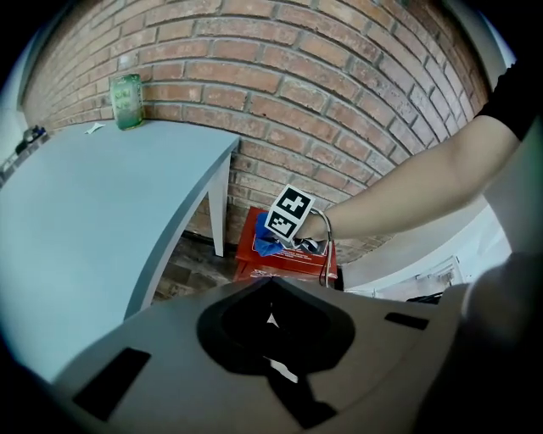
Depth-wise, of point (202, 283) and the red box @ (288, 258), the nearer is the red box @ (288, 258).
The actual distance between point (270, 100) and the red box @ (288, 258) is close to 0.441 meters.
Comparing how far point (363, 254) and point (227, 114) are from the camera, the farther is point (363, 254).
